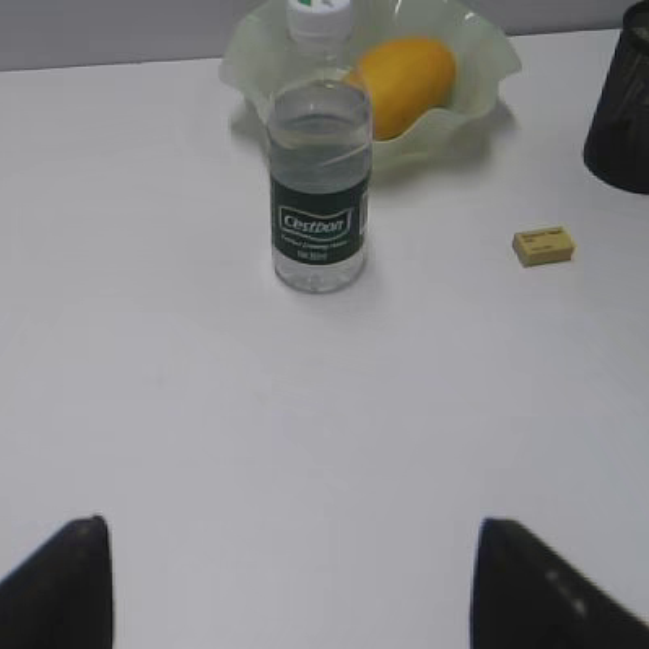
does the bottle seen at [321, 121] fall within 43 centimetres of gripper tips Yes
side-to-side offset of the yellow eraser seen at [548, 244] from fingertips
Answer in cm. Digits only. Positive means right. 16.4
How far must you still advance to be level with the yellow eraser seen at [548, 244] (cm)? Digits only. 39.0
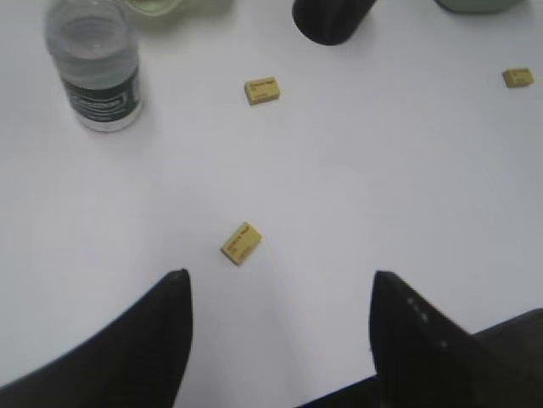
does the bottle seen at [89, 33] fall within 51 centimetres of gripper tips Yes
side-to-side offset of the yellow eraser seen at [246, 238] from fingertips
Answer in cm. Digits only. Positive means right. -2.4
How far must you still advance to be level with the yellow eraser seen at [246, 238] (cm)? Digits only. 19.0
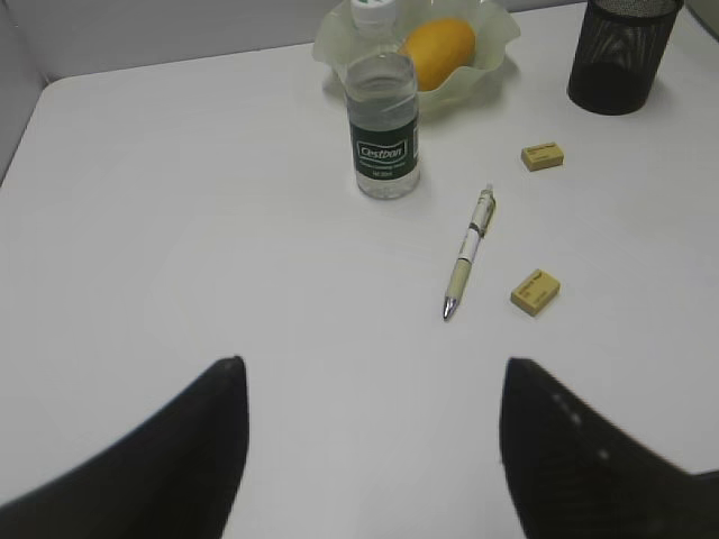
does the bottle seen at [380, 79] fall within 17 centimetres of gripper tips No
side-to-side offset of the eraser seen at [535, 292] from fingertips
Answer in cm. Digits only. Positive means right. 11.9
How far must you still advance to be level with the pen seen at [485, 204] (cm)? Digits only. 34.8
